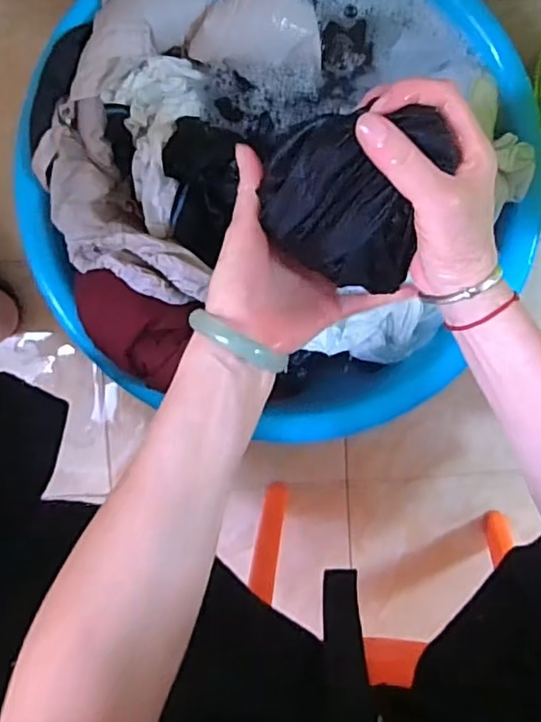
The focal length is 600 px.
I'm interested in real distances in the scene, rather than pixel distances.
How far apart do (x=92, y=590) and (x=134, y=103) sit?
0.399 metres

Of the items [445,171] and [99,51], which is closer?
[445,171]

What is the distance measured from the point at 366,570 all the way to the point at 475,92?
58.7 cm

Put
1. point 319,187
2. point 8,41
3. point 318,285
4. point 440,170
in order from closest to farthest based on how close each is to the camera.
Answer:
point 440,170
point 319,187
point 318,285
point 8,41

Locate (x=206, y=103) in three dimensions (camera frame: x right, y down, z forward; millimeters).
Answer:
(-62, -251, 561)

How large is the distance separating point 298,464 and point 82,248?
1.299ft

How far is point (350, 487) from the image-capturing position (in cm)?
78.8

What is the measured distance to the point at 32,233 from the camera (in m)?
0.575

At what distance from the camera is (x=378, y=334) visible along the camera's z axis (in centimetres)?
57.8

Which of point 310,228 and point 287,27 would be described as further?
point 287,27

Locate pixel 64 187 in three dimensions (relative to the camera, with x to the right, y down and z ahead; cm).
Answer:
(-18.6, -16.0, 55.3)

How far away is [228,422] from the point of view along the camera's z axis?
0.357 metres

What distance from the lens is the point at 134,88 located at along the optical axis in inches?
20.96

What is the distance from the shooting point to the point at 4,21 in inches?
26.57

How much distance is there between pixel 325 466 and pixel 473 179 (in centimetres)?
53.8

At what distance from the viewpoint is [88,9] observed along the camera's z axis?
0.528 m

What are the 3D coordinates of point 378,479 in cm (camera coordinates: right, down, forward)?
(14.2, 14.9, 78.5)

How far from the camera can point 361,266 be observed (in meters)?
0.358

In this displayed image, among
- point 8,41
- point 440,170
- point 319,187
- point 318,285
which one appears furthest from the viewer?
point 8,41

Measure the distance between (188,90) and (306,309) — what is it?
29.8 cm

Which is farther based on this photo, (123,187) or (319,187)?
(123,187)

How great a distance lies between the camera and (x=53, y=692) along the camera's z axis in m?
0.312

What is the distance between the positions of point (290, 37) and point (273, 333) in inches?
12.62
